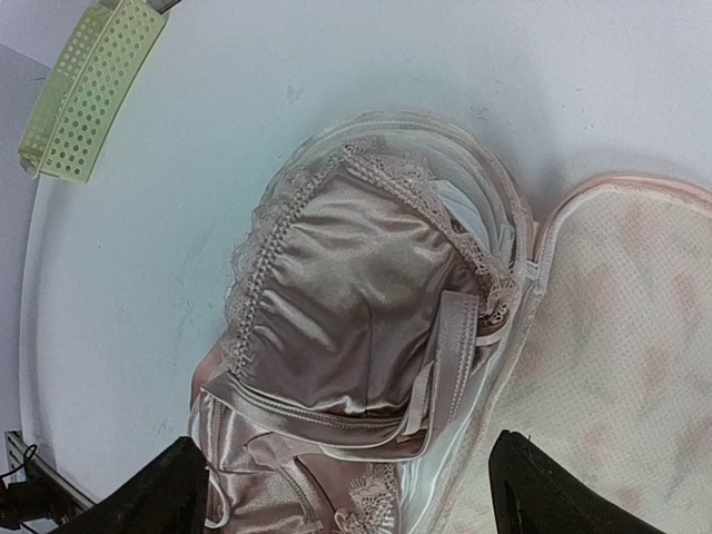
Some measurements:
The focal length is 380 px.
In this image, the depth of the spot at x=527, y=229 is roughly 18.4 cm.
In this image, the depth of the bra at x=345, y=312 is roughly 20.3 cm.
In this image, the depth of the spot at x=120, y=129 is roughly 42.4 cm.
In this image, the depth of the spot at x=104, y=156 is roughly 43.3 cm.
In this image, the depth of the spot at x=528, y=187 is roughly 20.2 cm.
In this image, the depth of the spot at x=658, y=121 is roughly 16.8 cm.
